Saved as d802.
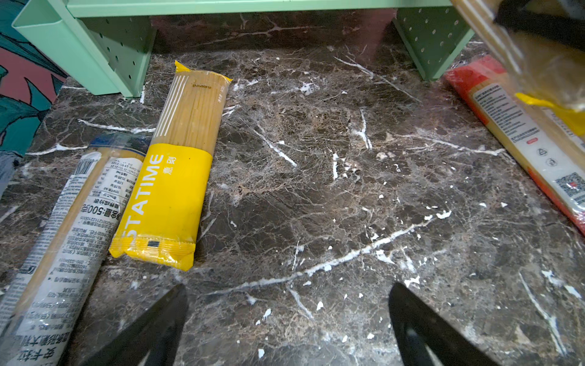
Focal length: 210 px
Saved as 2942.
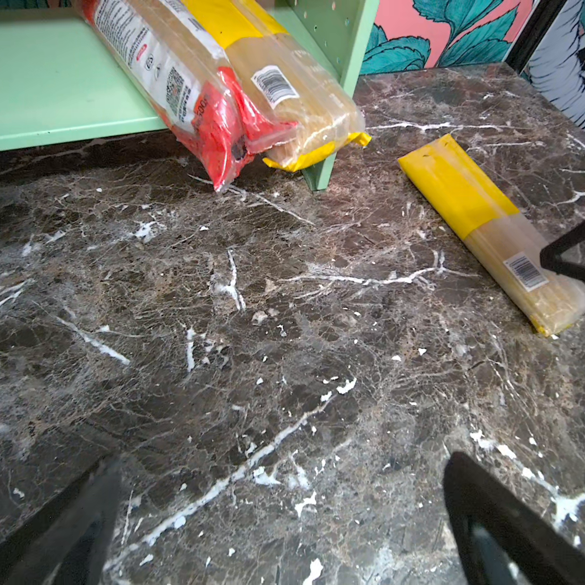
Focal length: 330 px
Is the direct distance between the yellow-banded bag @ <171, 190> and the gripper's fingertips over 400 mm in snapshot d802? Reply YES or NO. NO
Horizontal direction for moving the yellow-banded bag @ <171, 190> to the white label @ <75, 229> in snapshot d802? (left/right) left
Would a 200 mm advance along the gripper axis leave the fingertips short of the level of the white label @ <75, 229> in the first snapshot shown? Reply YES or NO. NO
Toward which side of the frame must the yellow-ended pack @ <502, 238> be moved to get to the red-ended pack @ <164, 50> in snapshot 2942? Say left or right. left
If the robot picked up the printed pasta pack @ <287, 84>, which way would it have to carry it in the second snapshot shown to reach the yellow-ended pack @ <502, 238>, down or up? down
